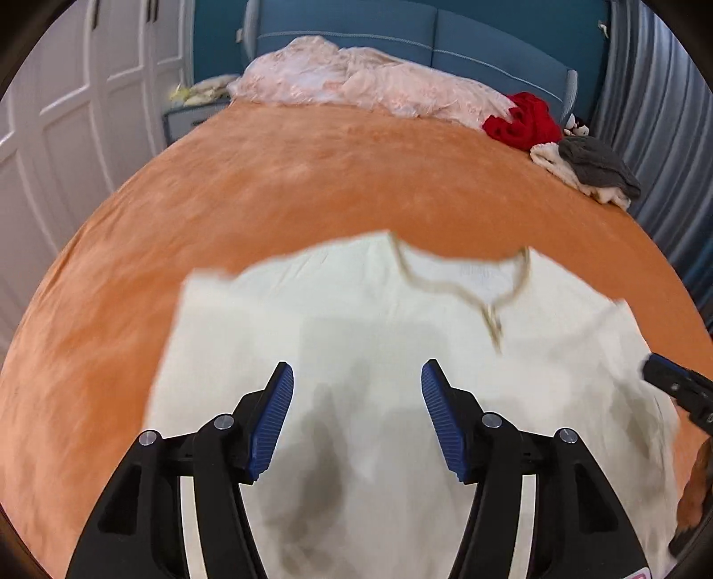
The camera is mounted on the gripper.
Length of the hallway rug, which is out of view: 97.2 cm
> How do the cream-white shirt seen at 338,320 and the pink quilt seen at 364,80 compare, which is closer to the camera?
the cream-white shirt
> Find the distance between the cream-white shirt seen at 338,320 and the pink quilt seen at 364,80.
about 98.0 cm
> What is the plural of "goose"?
Geese
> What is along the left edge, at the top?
A white paneled wardrobe
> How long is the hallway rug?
97.2 cm
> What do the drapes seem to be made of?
Fabric
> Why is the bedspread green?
The bedspread isn't green; it is orange.
